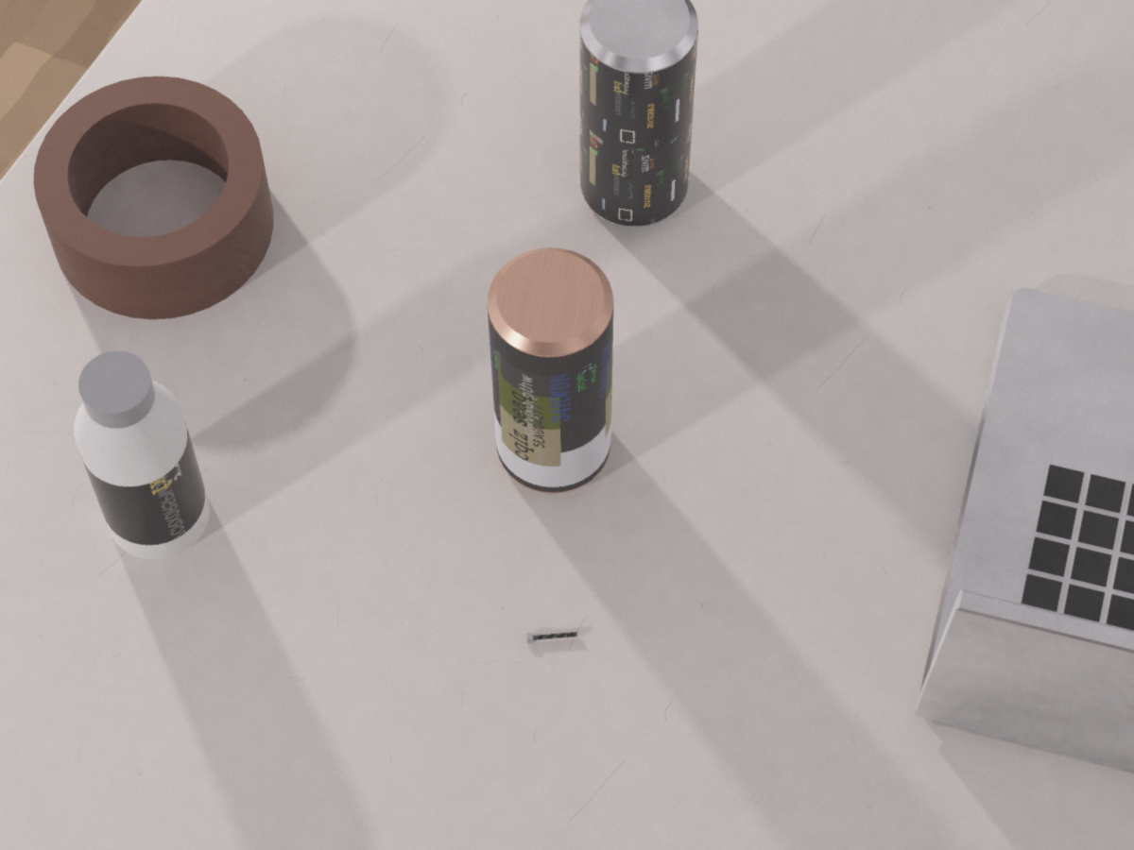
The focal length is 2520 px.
the can located at (636, 107) observed depth (meters): 1.134
estimated depth of the bolt located at (564, 635) (meters): 1.121
point (1085, 471) distance from viewpoint (meters): 1.148
depth reading for point (477, 172) (meters): 1.243
depth of point (8, 580) (meters): 1.139
point (1113, 326) camera distance (meters): 1.185
point (375, 175) observed depth (meters): 1.242
